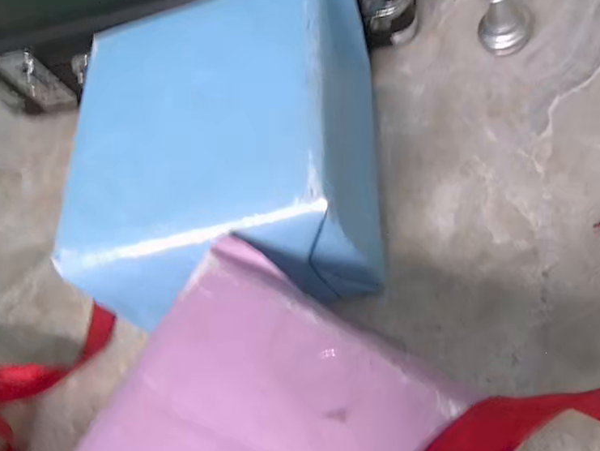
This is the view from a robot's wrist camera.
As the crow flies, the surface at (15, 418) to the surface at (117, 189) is 16.3 cm.
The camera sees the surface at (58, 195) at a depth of 41.3 cm.
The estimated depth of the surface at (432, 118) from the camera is 31.9 cm.
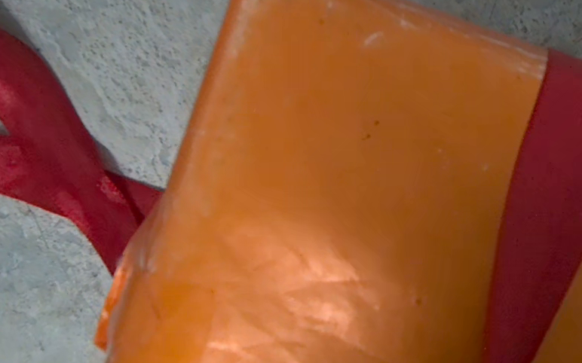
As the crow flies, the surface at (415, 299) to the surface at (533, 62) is 4.5 cm.
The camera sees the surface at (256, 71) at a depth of 9.6 cm.
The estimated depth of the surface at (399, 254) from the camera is 9.1 cm.
